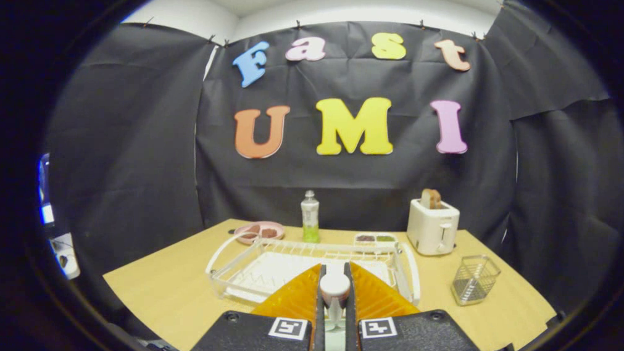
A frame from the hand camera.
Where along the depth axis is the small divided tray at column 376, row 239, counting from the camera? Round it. 27 inches
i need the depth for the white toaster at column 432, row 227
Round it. 19 inches
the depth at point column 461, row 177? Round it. 30 inches
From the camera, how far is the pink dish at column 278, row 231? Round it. 31 inches
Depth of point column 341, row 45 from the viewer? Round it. 35 inches
